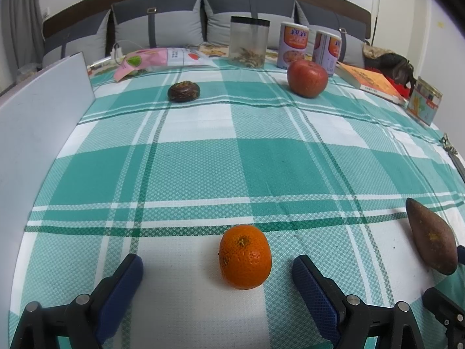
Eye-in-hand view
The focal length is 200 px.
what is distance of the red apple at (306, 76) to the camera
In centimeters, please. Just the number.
23.4
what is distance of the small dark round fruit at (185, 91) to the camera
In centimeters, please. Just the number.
23.3
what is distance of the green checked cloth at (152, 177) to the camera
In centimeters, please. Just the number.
15.8
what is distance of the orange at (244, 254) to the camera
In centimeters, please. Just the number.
8.8
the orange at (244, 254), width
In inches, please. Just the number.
1.0
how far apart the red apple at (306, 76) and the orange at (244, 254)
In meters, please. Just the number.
0.281
